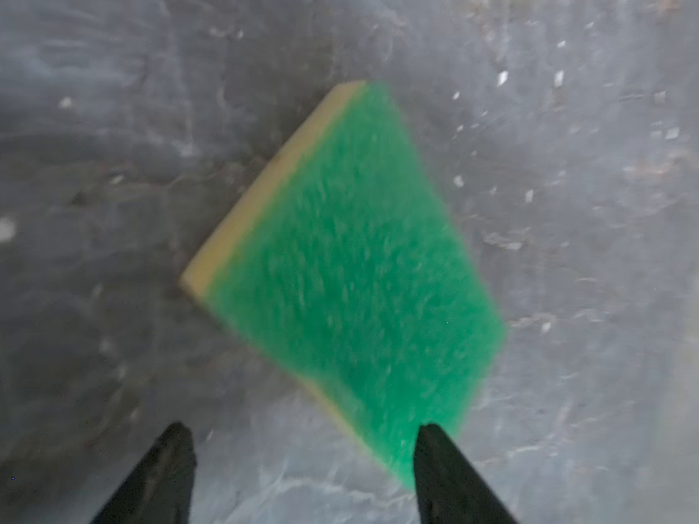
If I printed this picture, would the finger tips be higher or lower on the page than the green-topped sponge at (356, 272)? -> lower
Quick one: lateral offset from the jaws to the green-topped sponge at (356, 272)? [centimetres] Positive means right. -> +1.5
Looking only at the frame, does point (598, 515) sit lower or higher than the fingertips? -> lower
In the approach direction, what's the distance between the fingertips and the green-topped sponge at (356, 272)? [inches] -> 1.4
